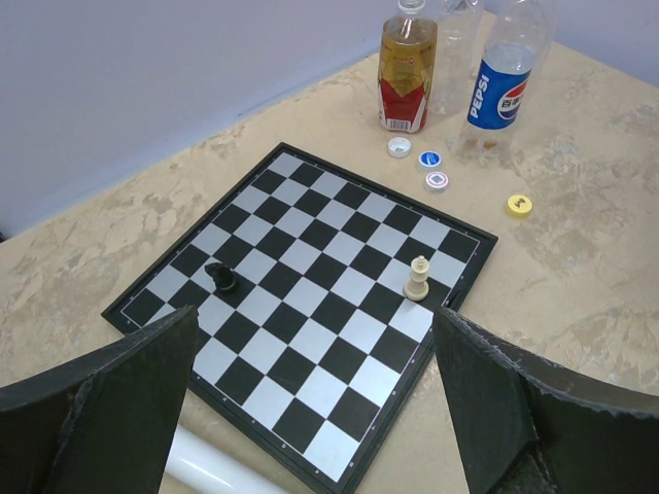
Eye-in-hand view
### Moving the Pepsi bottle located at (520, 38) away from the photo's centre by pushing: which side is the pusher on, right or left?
Left.

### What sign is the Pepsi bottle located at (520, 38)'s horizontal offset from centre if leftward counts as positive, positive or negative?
Negative.

